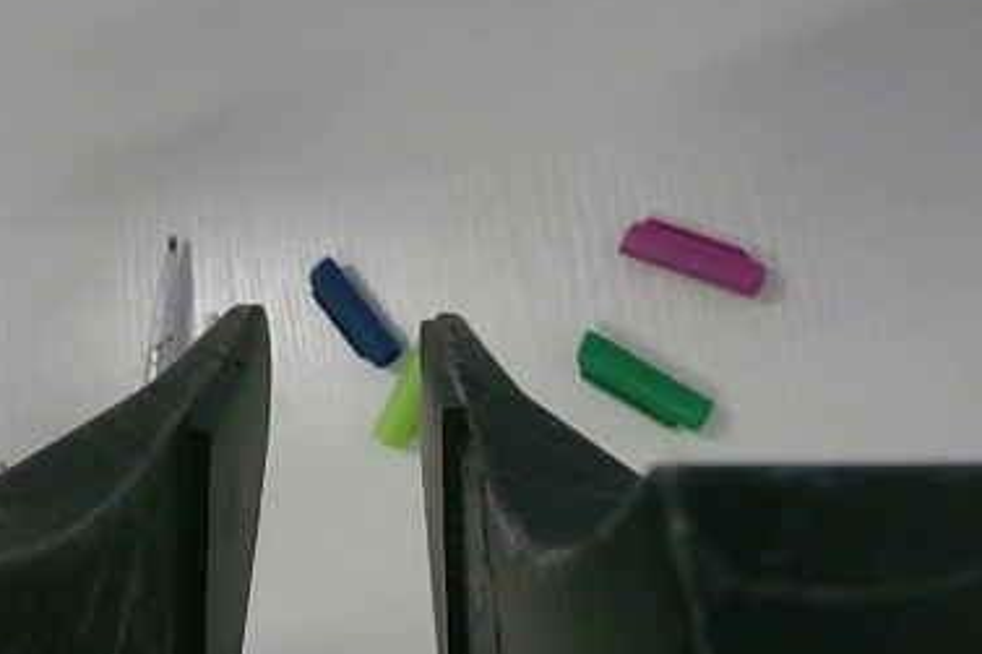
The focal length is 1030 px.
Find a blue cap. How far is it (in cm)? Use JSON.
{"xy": [339, 295], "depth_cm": 34.5}
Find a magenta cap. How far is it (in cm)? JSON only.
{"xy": [662, 243], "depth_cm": 30.9}
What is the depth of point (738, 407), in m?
0.30
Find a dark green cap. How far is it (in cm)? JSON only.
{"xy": [610, 366], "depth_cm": 30.5}
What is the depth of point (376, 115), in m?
0.37
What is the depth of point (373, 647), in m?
0.32
